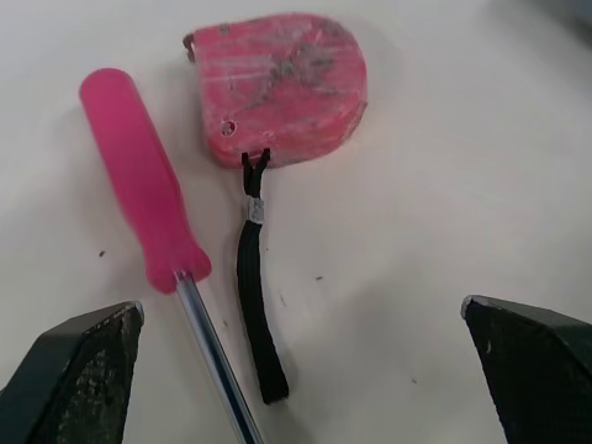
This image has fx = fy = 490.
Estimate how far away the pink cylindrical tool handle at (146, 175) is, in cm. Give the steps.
True size ≈ 1.9 cm
Edge pixels: (113, 189), (170, 166)
Size in pixels = √((170 - 113)² + (189 - 166)²) = 61 px
Distance = focal length · true size / size in pixels = 490 · 1.9 / 61 = 15.3 cm
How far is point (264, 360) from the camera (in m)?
0.127
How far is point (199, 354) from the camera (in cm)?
12.9
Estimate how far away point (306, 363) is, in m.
0.126
